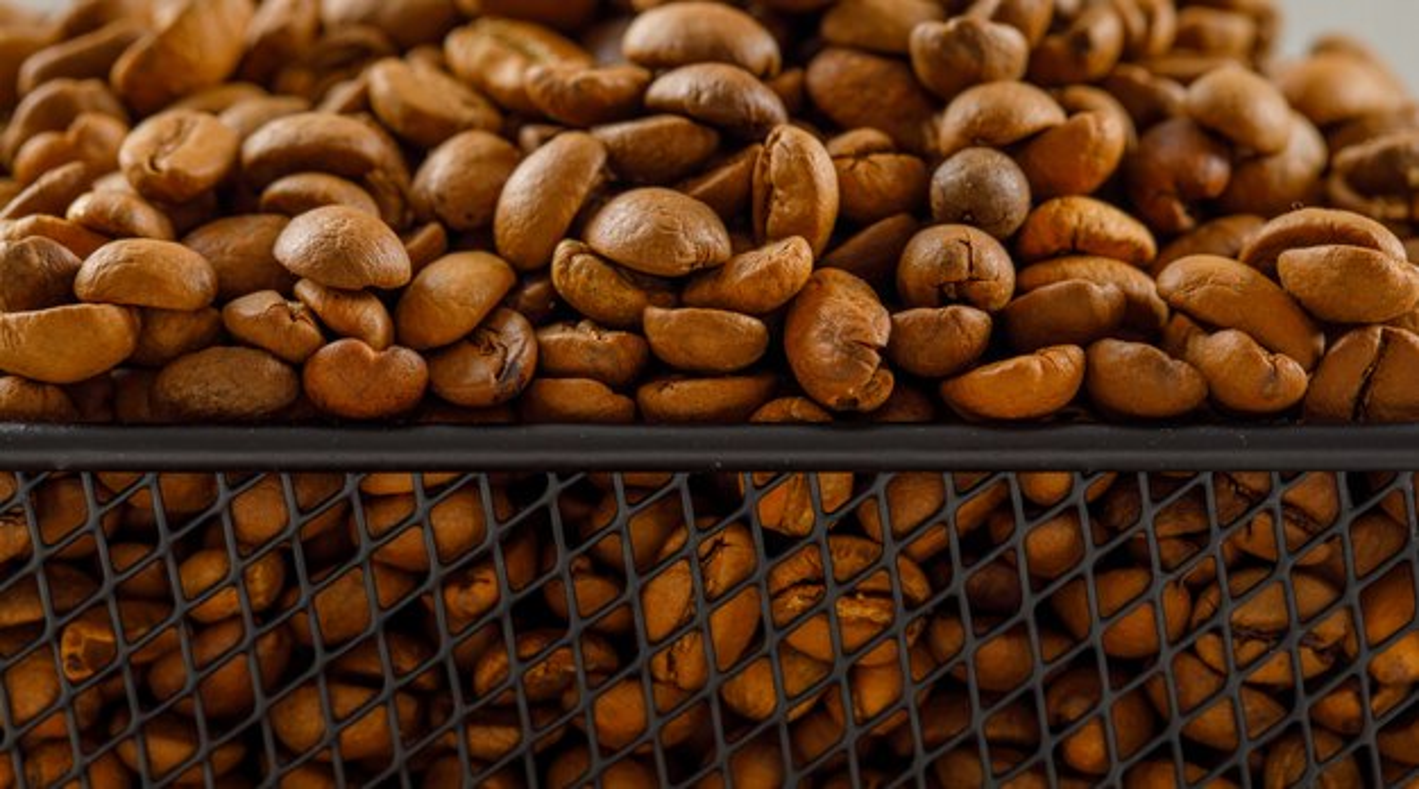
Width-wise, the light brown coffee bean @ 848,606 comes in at 0.8 cm.
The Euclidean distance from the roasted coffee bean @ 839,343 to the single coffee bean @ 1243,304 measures 2.7 cm.
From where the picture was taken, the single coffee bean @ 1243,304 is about 14.2 cm away.
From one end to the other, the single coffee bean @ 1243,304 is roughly 1.1 cm.
